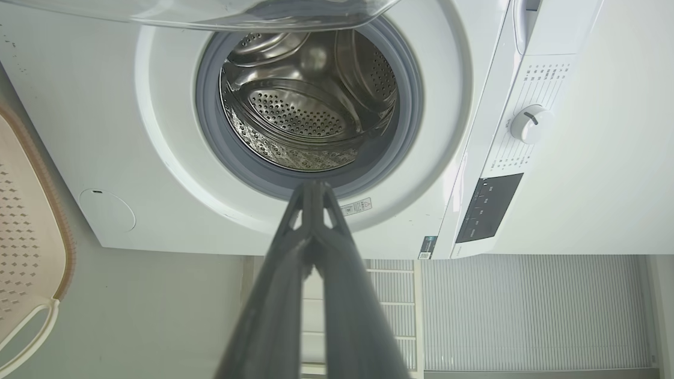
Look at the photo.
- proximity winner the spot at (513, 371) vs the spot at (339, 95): the spot at (339, 95)
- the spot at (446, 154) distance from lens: 48.6 cm
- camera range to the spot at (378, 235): 58.1 cm
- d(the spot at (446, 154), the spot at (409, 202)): 10.6 cm
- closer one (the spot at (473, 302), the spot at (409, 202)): the spot at (409, 202)
